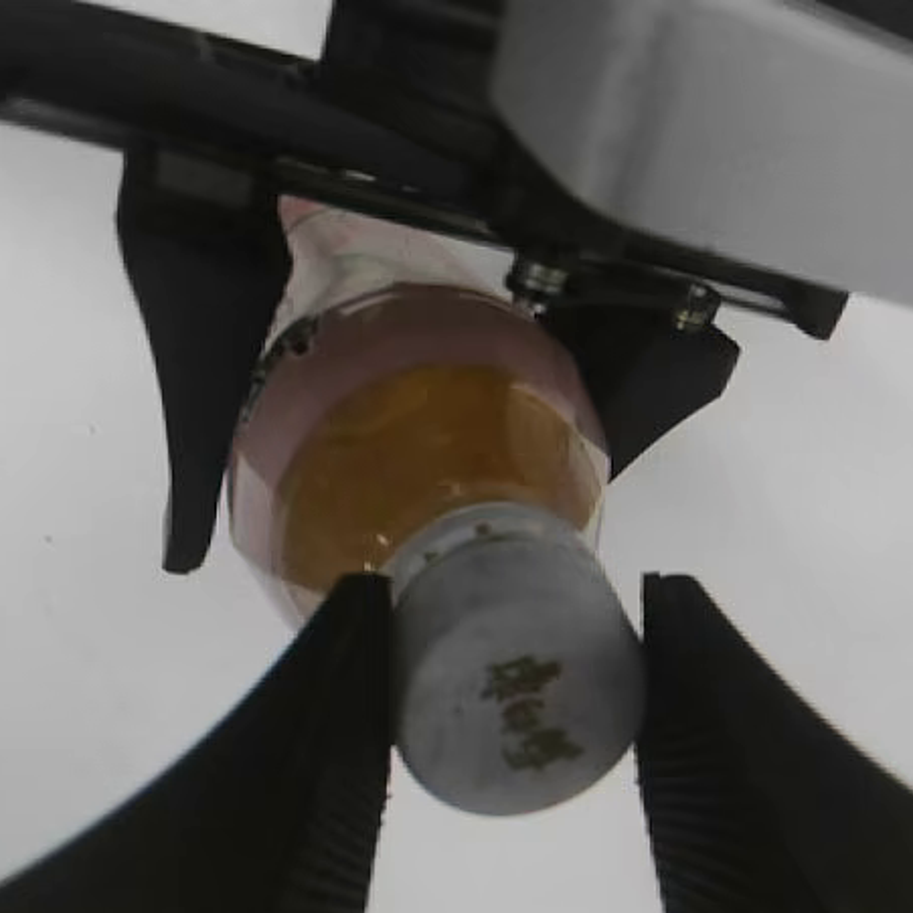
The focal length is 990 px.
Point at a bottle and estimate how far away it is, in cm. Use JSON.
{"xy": [418, 444], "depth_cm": 13.8}
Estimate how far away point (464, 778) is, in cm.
10.9
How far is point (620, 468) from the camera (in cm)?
19.9
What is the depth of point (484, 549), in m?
0.113
